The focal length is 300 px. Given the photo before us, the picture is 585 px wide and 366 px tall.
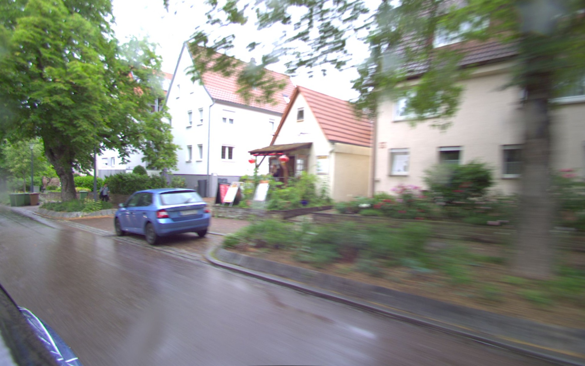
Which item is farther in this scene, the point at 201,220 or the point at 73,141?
the point at 73,141

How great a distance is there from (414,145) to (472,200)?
443cm

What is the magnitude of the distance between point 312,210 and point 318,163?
3.18 metres

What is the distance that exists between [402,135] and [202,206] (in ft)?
27.2

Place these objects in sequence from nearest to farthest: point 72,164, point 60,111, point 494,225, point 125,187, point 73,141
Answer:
point 494,225, point 60,111, point 73,141, point 72,164, point 125,187

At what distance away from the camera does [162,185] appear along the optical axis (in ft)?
62.5

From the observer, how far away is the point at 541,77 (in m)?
3.58

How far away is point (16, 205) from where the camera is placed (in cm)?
2506

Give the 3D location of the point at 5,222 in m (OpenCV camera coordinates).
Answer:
(-12.84, 1.80, 13.83)

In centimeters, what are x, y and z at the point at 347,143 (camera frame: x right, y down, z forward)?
(286, -181, 1464)

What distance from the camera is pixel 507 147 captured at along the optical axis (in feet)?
32.7

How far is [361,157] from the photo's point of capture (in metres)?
15.6

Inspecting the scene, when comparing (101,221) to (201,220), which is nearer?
(201,220)

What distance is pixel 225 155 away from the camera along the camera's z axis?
87.7ft

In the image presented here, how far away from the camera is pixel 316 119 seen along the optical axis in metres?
14.4

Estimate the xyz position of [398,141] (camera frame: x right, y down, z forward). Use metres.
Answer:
(4.47, -1.57, 12.35)

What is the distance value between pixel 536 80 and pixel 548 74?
135 millimetres

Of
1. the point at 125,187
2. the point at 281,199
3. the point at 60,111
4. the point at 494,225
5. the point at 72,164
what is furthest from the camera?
the point at 125,187

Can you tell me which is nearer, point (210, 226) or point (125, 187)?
point (210, 226)

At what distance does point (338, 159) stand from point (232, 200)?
522 centimetres

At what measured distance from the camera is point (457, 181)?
810 centimetres

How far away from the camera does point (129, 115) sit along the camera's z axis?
56.1 feet

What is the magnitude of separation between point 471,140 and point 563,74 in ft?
24.4
